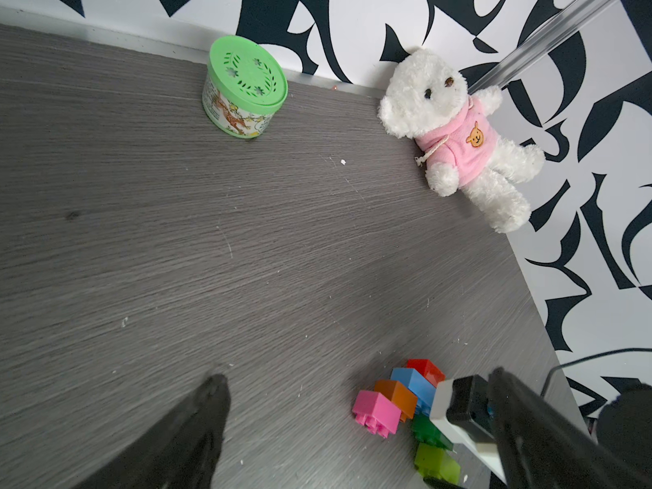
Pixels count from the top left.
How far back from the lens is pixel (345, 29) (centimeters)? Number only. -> 35.7
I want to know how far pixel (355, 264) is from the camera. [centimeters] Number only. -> 31.9
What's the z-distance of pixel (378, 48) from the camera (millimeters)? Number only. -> 405
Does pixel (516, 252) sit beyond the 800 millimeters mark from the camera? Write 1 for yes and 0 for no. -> 0
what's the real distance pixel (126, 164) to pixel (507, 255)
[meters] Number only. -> 0.619
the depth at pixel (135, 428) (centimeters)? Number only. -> 19.0
